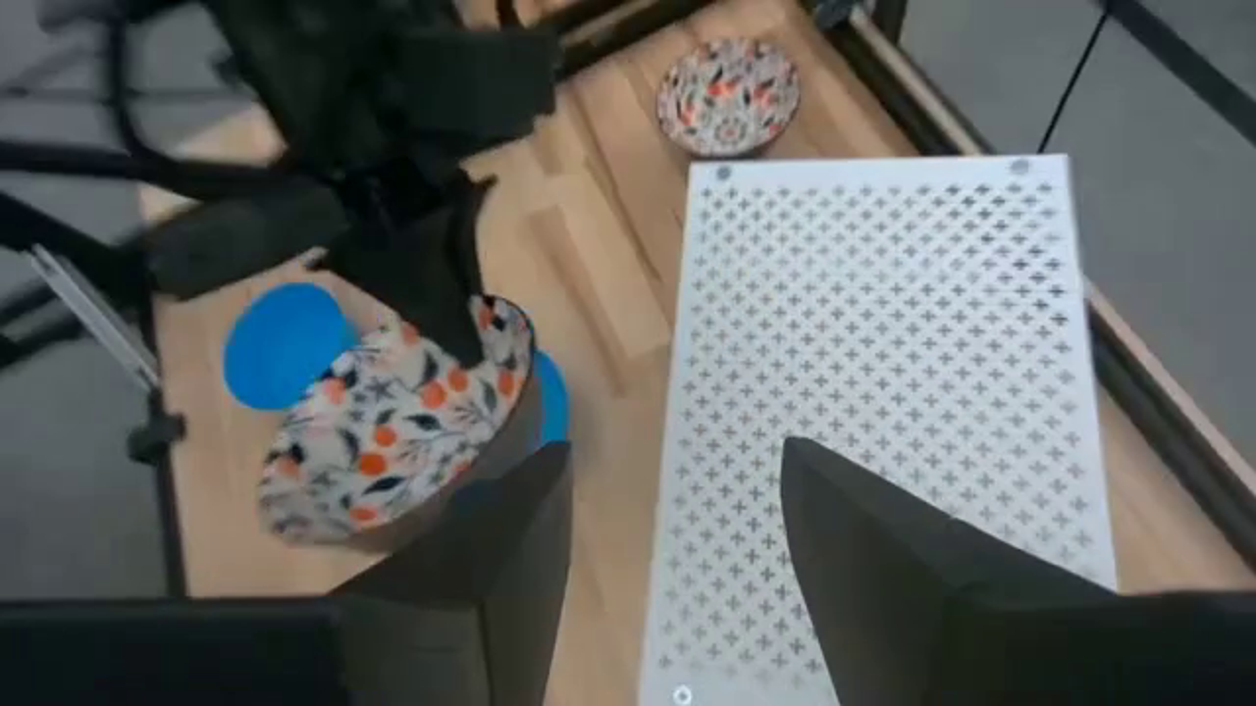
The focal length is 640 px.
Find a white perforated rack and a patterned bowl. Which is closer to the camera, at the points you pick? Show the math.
White perforated rack: at (884, 340), depth: about 34.8 cm
Patterned bowl: at (731, 95), depth: about 56.7 cm
Comparison: 34.8 < 56.7
Closer to the camera: white perforated rack
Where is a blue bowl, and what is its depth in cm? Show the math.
Position in the image: (295, 332)
Edges: (233, 394), (330, 297)
Apparent span = sqrt((330 - 233)^2 + (394 - 297)^2) = 137 px
Actual span: about 11.7 cm
Depth = focal length * actual span / apparent span = 640 * 11.7 / 137 = 54.7 cm
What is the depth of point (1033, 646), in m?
0.05
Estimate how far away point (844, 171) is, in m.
0.39
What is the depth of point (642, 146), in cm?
59.1
